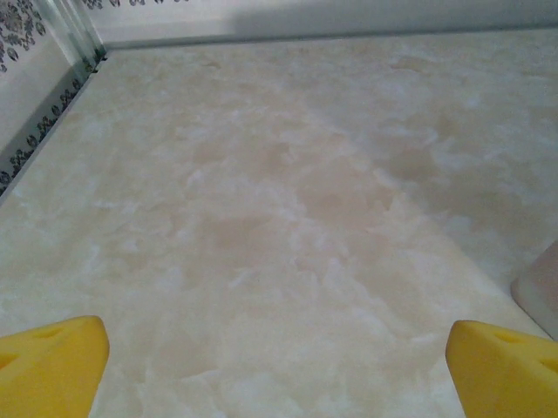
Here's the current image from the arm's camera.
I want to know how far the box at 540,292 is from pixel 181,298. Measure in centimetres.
Around 21.2 centimetres.
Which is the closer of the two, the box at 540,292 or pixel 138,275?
Looks like the box at 540,292.
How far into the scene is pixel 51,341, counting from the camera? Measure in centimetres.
It's 7.5 centimetres away.
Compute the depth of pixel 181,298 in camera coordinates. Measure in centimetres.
Close to 22.8 centimetres.
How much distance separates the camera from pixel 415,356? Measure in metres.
Depth: 0.189 metres.
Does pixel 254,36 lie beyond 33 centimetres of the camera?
yes
